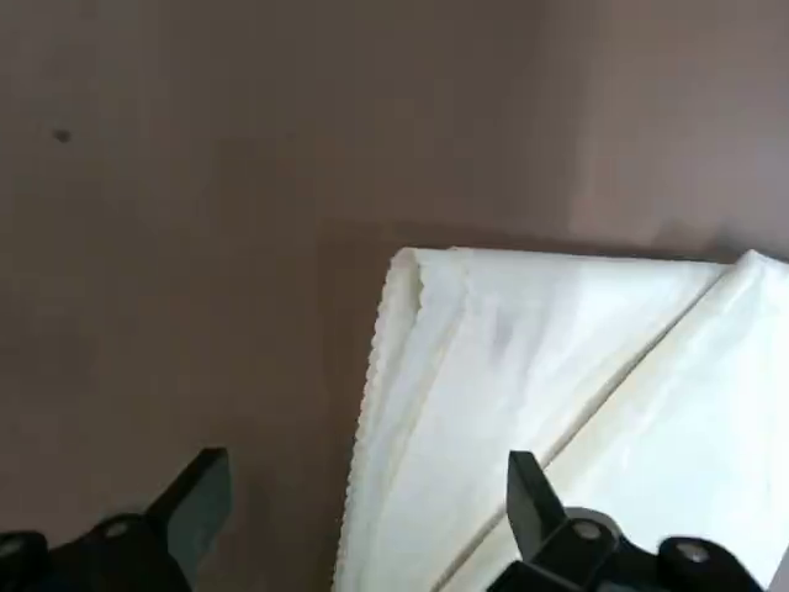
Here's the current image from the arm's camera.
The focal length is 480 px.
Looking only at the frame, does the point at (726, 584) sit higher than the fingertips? No.
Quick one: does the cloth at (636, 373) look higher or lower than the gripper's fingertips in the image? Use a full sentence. In the image, the cloth at (636, 373) appears higher than the gripper's fingertips.
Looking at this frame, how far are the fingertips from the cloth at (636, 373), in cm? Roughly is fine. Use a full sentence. The Euclidean distance from the gripper fingertips to the cloth at (636, 373) is 15 cm.
